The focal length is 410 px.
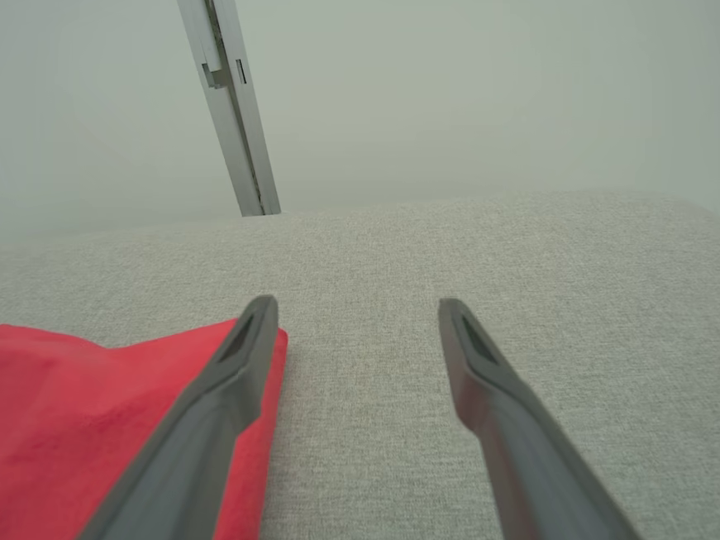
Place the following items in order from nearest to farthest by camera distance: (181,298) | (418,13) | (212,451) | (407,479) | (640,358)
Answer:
(212,451) < (407,479) < (640,358) < (181,298) < (418,13)

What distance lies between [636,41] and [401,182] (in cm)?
40.9

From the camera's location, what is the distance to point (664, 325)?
0.818 feet

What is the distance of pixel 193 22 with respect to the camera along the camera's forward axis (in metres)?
0.604

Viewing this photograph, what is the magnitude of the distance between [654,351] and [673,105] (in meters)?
0.635

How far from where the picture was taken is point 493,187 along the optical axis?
2.429ft

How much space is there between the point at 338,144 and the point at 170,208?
341 mm

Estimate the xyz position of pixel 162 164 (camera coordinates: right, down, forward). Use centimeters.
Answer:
(-35.1, -18.8, 71.4)

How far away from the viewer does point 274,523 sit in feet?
0.571

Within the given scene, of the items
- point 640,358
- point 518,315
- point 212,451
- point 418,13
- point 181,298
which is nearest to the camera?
point 212,451

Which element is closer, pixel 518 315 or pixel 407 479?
pixel 407 479

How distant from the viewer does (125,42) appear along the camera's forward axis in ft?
2.007

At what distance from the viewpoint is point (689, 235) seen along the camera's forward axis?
340 mm

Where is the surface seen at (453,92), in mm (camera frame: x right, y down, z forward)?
(150, -283, 659)

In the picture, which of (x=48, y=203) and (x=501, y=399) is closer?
(x=501, y=399)

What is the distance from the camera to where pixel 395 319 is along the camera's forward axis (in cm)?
26.8

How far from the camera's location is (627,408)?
0.670ft

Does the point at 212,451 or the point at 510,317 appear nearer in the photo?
the point at 212,451

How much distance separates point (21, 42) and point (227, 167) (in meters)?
0.366

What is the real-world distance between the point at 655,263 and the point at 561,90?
462 mm

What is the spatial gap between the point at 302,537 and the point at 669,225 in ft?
1.244

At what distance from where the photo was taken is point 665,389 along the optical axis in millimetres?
212

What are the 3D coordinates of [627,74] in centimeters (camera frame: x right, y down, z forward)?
(41.9, -30.6, 64.5)
